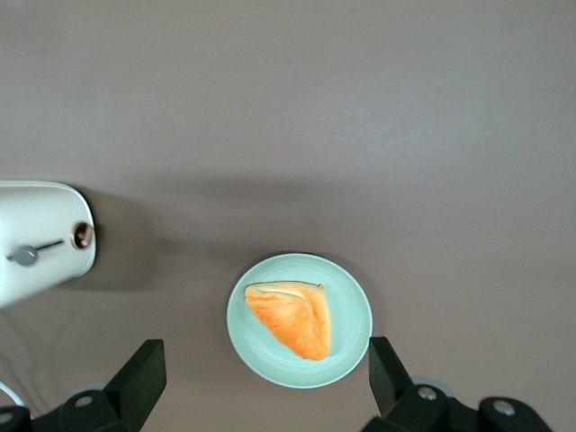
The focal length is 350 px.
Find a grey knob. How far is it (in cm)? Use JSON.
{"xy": [23, 256], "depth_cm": 36.4}
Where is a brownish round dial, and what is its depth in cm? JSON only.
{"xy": [82, 236], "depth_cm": 46.6}
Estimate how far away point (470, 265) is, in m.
0.460
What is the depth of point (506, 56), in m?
0.414
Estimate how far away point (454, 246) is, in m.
0.458
